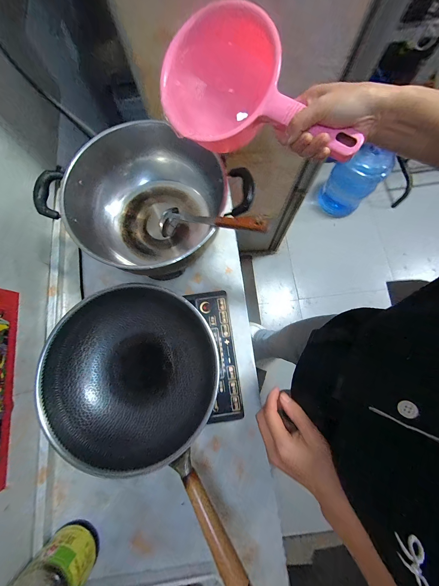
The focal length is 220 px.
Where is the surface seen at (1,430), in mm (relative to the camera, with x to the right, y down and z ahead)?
(-396, 249, 401)

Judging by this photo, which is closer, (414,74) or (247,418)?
(247,418)

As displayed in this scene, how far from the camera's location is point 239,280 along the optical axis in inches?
23.69

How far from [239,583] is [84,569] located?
0.30 metres

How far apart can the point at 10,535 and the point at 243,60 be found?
33.88 inches

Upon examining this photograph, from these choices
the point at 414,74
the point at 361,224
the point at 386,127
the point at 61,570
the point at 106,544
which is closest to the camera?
the point at 386,127

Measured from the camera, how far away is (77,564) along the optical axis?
392 mm

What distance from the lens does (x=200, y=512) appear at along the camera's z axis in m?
0.34

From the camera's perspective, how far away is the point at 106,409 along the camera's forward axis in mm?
455

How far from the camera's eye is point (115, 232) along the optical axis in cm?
52.1

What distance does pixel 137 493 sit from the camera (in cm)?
49.1

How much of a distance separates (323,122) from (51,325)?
645 millimetres

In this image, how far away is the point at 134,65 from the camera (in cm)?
45.0

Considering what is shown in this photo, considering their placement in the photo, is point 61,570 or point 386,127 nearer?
point 386,127

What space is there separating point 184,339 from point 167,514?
1.230 ft

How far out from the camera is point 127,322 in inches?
19.93

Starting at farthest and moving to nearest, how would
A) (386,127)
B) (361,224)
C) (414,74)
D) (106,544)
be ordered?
(361,224), (414,74), (106,544), (386,127)

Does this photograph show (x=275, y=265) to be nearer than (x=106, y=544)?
No

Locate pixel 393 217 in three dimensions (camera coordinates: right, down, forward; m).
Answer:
(1.113, -0.486, 1.415)

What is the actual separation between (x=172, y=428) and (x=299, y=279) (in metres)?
1.13

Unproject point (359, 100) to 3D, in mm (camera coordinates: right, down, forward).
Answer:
(141, -194, 223)

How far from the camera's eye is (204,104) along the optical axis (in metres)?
0.32

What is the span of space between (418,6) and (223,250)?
4.080 ft
